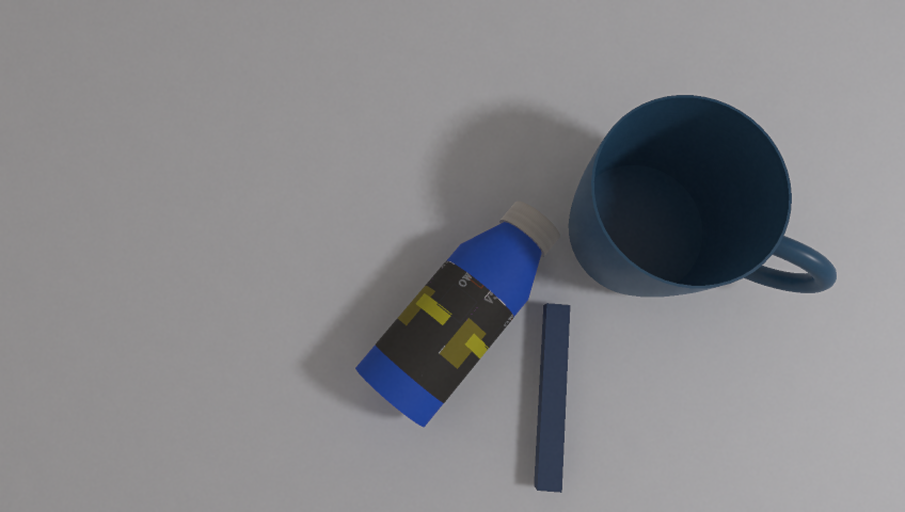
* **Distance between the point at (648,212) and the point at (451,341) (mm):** 140
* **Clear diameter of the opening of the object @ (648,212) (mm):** 85
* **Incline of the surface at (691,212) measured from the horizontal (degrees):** 0
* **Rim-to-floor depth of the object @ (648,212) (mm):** 78
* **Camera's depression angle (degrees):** 80
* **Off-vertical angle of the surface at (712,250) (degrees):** 7
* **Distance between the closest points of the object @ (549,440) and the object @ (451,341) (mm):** 12
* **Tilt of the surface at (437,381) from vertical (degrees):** 54
